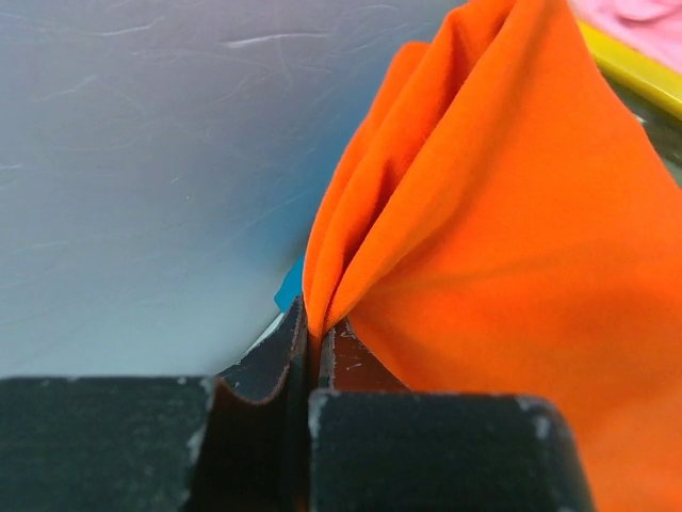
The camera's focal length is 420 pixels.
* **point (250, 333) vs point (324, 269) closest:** Point (324, 269)
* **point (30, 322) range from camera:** 223 millimeters
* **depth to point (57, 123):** 157 millimeters
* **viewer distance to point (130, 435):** 31 millimeters
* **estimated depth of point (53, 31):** 136 millimeters
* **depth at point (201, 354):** 379 millimeters
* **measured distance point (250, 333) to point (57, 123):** 285 millimeters
